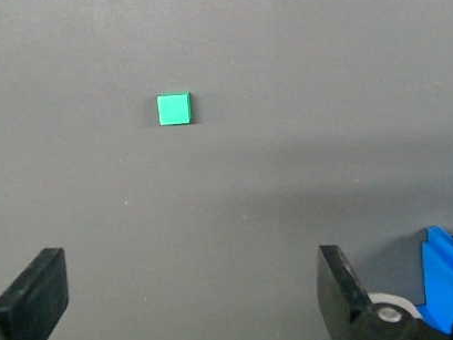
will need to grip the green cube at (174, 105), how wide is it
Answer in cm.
4 centimeters
